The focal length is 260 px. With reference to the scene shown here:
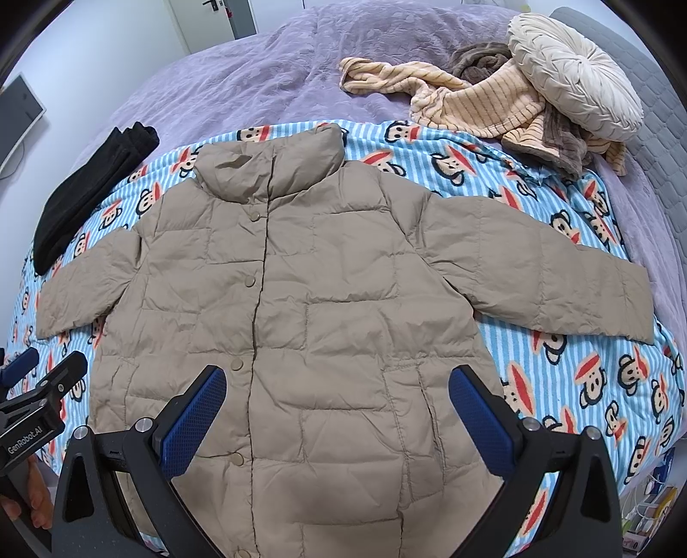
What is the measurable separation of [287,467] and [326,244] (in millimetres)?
258

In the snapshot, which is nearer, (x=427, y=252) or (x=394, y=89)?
(x=427, y=252)

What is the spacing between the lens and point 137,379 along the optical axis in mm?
250

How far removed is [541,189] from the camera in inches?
13.89

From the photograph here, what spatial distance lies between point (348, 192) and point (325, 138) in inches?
3.68

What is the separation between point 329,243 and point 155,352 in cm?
26.4

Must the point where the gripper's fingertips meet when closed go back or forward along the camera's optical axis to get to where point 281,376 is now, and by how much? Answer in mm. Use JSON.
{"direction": "forward", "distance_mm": 123}

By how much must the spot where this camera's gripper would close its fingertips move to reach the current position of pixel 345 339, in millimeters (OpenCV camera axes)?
(8, 10, 138)

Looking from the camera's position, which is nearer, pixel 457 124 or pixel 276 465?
pixel 276 465

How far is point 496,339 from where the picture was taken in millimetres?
278

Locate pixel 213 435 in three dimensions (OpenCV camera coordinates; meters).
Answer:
(-0.126, 0.144, 0.222)

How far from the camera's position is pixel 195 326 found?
291mm

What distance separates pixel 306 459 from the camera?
8.62 inches

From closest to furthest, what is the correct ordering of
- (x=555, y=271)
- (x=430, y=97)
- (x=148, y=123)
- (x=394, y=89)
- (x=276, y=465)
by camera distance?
(x=276, y=465), (x=555, y=271), (x=430, y=97), (x=394, y=89), (x=148, y=123)

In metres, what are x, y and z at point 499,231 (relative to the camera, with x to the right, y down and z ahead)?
(0.212, -0.081, 0.293)

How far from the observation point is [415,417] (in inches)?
9.16

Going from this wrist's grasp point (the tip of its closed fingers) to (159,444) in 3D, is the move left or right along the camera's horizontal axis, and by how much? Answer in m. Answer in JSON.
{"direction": "left", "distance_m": 0.056}

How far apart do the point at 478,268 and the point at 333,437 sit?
24.5cm

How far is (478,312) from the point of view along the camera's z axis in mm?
291

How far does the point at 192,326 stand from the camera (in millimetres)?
293

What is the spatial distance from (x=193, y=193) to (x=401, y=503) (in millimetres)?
490

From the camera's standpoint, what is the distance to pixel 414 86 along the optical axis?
41.6 centimetres

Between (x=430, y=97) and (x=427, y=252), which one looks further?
(x=430, y=97)

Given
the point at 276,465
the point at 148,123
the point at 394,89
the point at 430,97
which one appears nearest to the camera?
the point at 276,465

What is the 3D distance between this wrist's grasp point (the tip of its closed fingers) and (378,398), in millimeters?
134

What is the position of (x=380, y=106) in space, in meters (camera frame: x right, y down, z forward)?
(0.090, -0.383, 0.437)

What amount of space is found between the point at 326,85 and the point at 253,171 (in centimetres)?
37.2
